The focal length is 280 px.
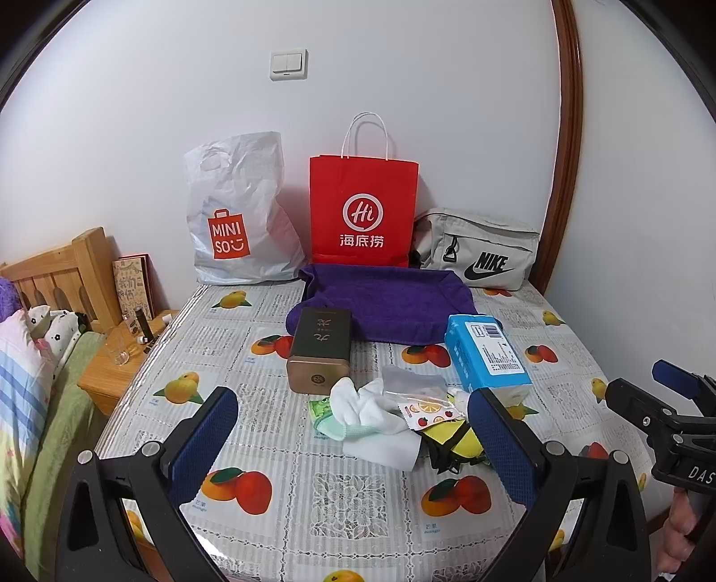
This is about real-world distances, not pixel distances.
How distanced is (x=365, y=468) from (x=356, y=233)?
461mm

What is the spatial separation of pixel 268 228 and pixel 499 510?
0.57 meters

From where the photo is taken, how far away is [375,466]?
27.6 cm

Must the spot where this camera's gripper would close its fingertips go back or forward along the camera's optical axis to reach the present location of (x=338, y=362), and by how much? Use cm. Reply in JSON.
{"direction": "forward", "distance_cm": 20.1}

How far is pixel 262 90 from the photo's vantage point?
1.568 feet

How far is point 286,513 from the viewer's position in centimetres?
22.2

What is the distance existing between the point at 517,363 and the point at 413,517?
25.5 centimetres

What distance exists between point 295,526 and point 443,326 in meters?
0.37

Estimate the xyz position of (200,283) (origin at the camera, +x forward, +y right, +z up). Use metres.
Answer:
(0.581, -0.364, 0.065)

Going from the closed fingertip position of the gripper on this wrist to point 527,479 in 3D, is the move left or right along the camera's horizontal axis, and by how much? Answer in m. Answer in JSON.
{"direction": "right", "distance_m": 0.051}

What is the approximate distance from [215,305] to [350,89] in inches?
22.79

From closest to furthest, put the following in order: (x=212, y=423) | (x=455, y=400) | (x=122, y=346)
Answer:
(x=212, y=423)
(x=455, y=400)
(x=122, y=346)

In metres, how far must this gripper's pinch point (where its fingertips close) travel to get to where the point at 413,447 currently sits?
0.18

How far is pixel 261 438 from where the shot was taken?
294 mm

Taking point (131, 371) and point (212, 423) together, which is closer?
point (212, 423)

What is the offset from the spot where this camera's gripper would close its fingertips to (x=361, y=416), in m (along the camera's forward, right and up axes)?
(0.141, 0.008, -0.075)

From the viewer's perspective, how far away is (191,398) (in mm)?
326

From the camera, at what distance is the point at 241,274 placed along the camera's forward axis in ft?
1.81

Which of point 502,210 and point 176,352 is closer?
point 176,352

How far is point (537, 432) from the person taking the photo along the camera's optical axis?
30.2 centimetres

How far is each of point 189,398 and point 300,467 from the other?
0.19 m

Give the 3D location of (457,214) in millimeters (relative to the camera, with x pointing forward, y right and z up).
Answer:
(574, 237, 221)

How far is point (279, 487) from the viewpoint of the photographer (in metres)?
0.25

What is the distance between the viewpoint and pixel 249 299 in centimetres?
53.5

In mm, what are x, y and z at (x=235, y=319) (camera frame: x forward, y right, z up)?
(482, -222, -16)

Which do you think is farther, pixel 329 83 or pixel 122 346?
pixel 122 346

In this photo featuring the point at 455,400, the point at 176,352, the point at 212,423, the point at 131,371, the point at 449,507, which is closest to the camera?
the point at 212,423
